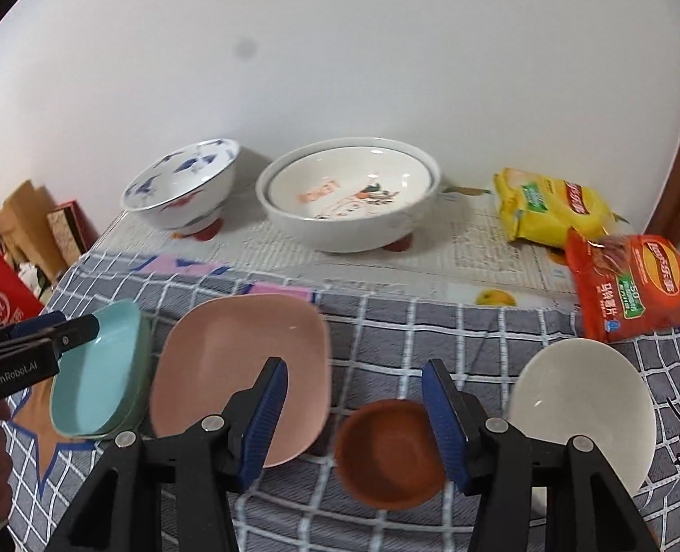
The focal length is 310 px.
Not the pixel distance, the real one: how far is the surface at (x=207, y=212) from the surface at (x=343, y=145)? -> 7 in
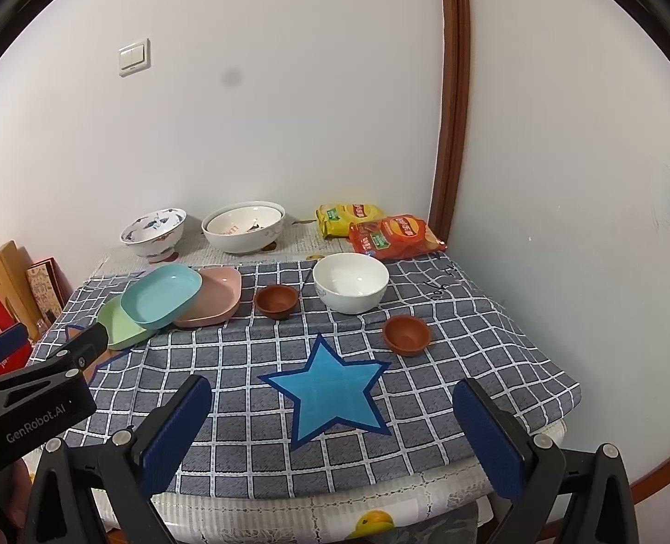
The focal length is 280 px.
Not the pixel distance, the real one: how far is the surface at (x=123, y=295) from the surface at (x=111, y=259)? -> 12 in
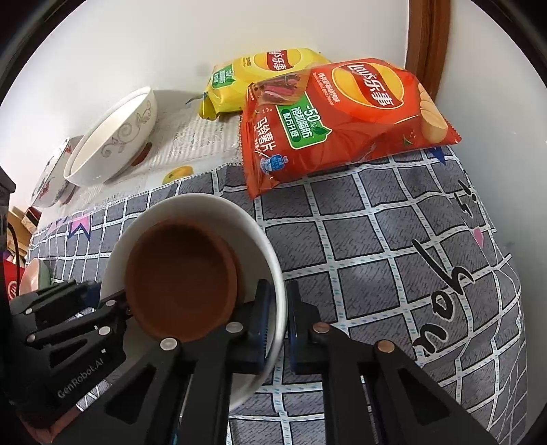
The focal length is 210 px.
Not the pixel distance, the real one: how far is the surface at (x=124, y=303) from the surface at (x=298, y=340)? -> 4 in
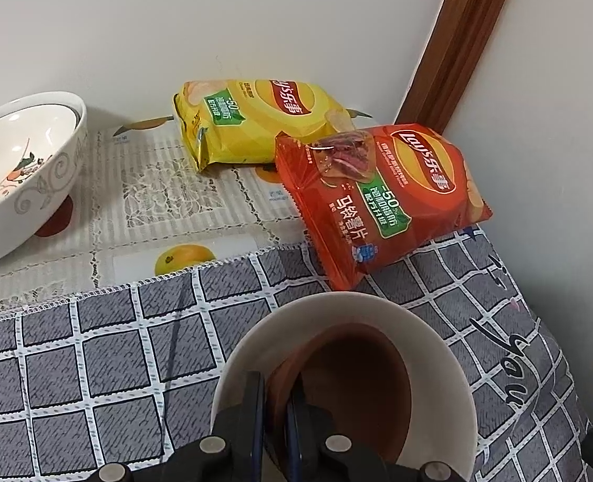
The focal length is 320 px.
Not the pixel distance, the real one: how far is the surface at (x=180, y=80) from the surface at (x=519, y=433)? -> 16 in
